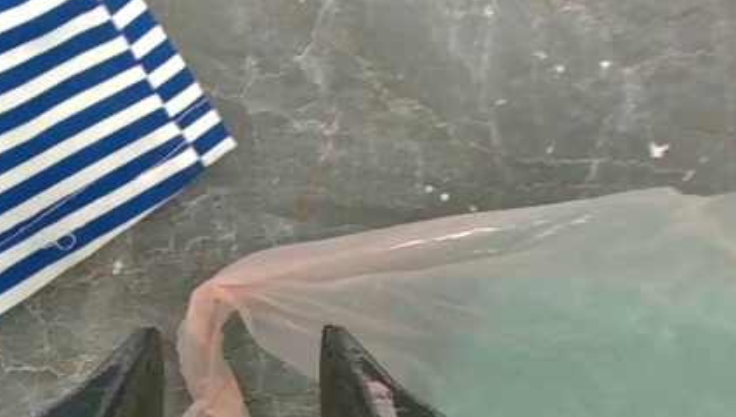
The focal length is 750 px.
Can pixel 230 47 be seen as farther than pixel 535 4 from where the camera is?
No

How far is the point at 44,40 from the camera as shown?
191mm

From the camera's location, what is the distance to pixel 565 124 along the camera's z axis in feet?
1.028

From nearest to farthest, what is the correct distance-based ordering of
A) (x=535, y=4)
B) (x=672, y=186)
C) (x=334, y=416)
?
(x=334, y=416) < (x=535, y=4) < (x=672, y=186)

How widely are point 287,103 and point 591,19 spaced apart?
0.481 ft

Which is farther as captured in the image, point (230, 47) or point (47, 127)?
point (230, 47)

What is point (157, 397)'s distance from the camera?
12.9cm

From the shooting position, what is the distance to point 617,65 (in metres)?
0.332

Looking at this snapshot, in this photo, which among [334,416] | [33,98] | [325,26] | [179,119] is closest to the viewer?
[334,416]

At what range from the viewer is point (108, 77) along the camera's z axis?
0.204 meters

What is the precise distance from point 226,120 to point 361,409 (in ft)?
0.480

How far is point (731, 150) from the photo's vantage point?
0.374 m

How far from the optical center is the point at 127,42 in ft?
0.677

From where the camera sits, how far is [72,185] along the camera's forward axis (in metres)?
0.199

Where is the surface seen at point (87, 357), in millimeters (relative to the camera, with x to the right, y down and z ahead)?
(-80, 42, 202)

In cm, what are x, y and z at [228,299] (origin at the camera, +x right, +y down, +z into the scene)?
(-4.3, 2.8, 22.5)

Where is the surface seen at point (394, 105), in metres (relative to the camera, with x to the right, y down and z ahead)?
(0.008, -0.035, 0.267)

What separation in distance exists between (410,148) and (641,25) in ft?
0.441

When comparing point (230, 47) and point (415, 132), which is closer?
point (230, 47)

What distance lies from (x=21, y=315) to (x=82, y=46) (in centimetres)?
7.6

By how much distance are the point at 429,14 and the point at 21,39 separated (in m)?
0.145

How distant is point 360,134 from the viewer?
258 mm

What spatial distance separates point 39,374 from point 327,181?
0.109m
